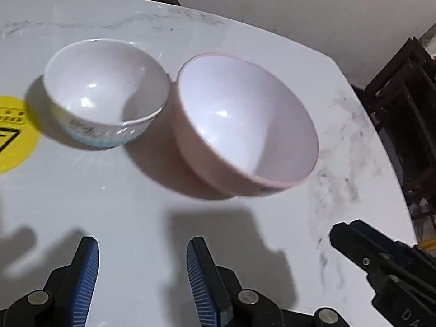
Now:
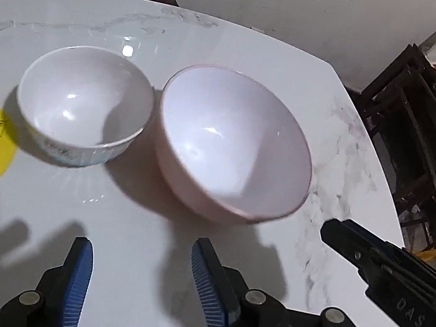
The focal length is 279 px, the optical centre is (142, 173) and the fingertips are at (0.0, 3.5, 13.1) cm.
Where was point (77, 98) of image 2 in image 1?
[96, 88]
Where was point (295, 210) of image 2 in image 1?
[306, 179]
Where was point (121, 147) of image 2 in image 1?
[142, 126]
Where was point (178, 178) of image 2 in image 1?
[197, 154]
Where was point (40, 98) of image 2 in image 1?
[63, 86]
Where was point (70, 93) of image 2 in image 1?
[90, 82]
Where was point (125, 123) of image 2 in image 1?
[143, 109]
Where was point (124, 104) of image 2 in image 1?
[140, 93]
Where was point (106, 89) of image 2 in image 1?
[123, 79]
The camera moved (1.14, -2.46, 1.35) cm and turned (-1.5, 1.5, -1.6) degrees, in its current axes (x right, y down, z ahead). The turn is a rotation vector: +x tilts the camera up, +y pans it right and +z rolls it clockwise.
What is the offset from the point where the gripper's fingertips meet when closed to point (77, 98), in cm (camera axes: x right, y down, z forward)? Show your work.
Same point in image 1: (96, 88)
Lens distortion: small
Corrected for the turn = (96, 88) rotated by (1.5, -1.5, 1.6) degrees = (91, 78)
Disparity in y = 78 - 98 = -20 px
Pixels from centre = 78 - 173 = -95 px
Depth = (focal length * move down - pixels from centre * move ahead) / disparity = (279 * (-2.46) - (-95) * 1.35) / (-20) = (-686.34 - (-128.25)) / (-20) = -558.09 / (-20) = 27.9 cm
Right of the camera ≈ -6.8 cm
Down from the camera ≈ -7.9 cm
Offset = (right, down, depth) - fingertips = (-6.8, -7.9, 27.9) - (0.0, 3.5, 13.1) = (-6.8, -11.4, 14.8) cm
Between the fingers? no
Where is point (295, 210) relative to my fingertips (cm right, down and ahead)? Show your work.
Same point in image 1: (306, 179)
Lens distortion: too large to triangulate
Depth ≈ 19.2 cm
Right of the camera ≈ 11.9 cm
Down from the camera ≈ 2.8 cm
Offset = (right, down, depth) - fingertips = (11.9, 2.8, 19.2) - (0.0, 3.5, 13.1) = (11.9, -0.7, 6.1) cm
Between the fingers? no
